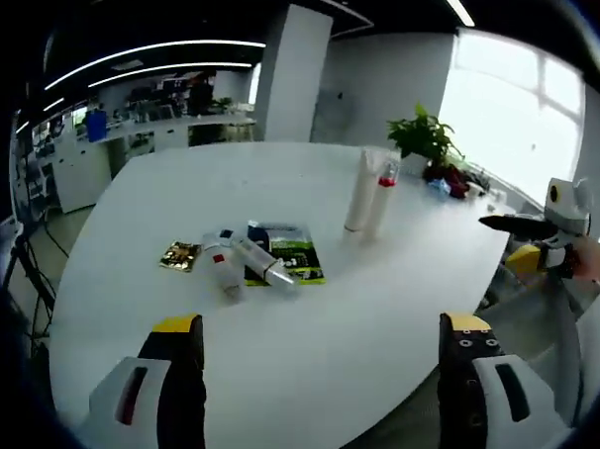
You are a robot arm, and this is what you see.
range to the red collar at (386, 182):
352 millimeters
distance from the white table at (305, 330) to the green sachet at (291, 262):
120 millimeters
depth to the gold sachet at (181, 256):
304 millimeters
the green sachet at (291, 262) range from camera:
329 millimeters
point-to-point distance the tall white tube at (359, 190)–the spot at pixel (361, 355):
248 millimeters
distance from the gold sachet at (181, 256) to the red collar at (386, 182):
378 millimeters
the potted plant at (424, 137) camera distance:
815 millimeters
